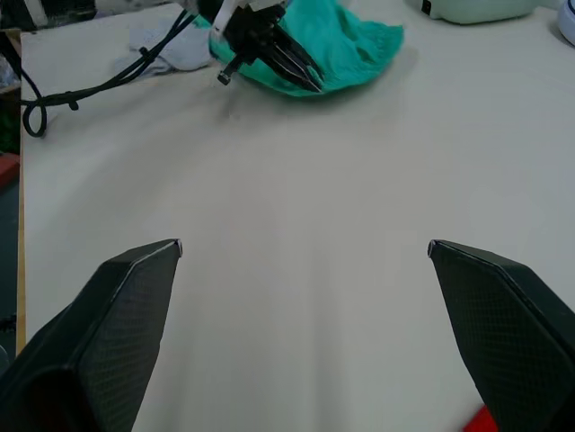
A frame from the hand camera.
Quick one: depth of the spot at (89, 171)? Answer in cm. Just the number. 34.5
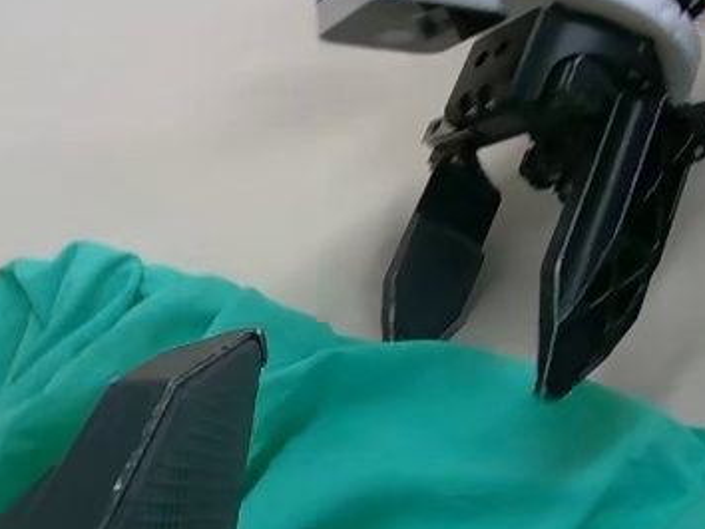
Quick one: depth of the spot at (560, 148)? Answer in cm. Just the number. 21.8
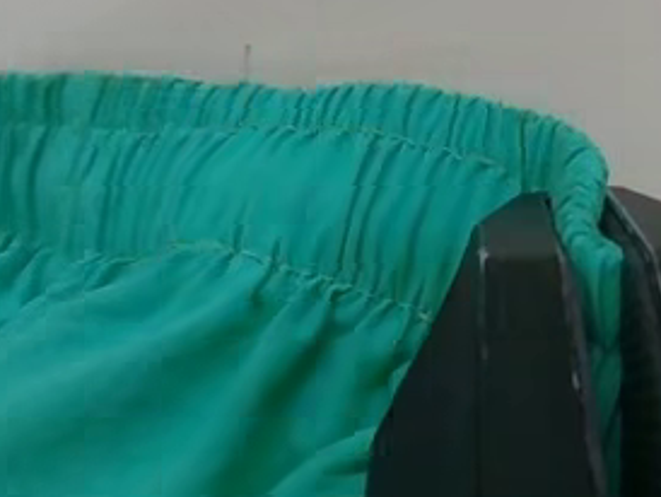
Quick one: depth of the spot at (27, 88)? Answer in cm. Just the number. 13.1
